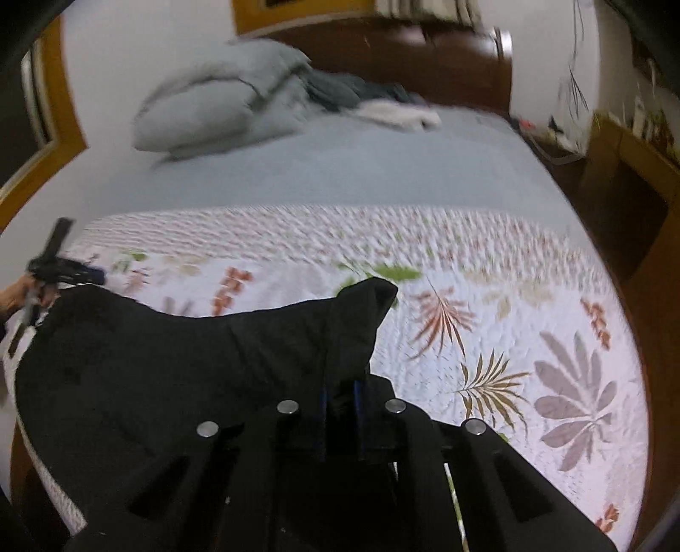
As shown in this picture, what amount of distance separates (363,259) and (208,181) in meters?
0.63

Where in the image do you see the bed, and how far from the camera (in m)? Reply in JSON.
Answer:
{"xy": [382, 169], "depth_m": 0.593}

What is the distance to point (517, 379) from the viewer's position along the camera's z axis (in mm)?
235

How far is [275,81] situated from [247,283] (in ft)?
2.76

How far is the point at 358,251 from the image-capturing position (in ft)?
1.36

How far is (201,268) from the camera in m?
0.46

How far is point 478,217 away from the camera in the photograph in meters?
0.43

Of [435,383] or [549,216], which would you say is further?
[549,216]

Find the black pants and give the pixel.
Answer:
(204, 364)

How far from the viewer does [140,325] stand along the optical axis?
0.36m

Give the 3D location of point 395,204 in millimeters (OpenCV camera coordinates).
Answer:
(110, -171, 489)

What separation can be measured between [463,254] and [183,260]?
0.54m

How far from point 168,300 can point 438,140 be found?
86.2 centimetres

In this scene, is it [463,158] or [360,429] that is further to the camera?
[463,158]

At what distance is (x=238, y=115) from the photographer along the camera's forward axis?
720mm

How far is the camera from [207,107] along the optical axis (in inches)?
27.21

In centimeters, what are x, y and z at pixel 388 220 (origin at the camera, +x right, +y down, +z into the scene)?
(8.8, -12.6, 45.6)

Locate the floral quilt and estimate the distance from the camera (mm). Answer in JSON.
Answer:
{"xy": [531, 322], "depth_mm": 278}

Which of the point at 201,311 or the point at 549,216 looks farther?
the point at 549,216

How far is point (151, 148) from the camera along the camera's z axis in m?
0.84
